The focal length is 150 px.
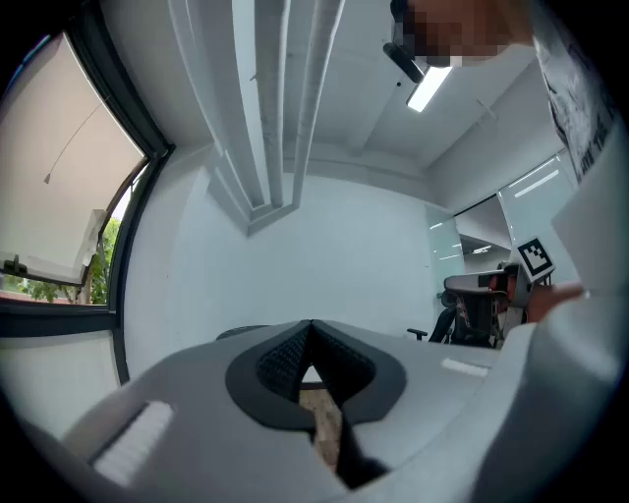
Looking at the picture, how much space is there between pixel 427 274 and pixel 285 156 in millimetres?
2686

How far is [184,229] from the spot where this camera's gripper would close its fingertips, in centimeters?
67.2

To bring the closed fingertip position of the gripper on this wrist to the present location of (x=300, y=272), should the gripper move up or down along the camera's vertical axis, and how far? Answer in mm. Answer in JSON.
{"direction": "down", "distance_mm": 184}

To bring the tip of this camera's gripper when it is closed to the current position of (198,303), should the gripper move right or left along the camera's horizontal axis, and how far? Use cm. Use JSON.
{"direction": "left", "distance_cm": 64.4}

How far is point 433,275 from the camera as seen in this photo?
1781 millimetres

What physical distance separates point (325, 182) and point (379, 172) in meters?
1.16

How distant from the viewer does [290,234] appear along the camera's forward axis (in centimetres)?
159.5

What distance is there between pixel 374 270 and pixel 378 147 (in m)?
2.31

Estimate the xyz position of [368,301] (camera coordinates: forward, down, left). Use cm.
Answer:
(154.9, 57.4, -59.7)

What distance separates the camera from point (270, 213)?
1.62m

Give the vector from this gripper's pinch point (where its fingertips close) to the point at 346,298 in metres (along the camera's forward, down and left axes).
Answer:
(1.412, 0.466, -0.334)

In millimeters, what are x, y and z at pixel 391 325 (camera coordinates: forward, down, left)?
(1520, 897, -908)

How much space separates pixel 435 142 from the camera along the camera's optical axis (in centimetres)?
195.4

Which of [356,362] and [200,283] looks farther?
[200,283]

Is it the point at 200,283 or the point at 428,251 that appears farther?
the point at 428,251

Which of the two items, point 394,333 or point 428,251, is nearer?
point 394,333

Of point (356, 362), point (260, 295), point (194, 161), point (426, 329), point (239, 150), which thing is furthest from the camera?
point (426, 329)

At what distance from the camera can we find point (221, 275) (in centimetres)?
96.2

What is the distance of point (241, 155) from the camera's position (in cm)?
93.4

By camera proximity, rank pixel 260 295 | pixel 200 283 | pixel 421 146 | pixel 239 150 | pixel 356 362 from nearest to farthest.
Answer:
pixel 356 362 < pixel 200 283 < pixel 239 150 < pixel 260 295 < pixel 421 146

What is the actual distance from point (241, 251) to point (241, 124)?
1061 millimetres

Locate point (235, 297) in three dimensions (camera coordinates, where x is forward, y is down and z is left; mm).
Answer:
(1221, 433, 717)

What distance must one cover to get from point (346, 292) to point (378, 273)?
46.1 centimetres

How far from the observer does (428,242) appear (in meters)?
1.90

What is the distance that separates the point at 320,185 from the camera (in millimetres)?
1812

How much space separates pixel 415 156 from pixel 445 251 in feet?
6.55

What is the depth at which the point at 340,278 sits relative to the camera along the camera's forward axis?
1564mm
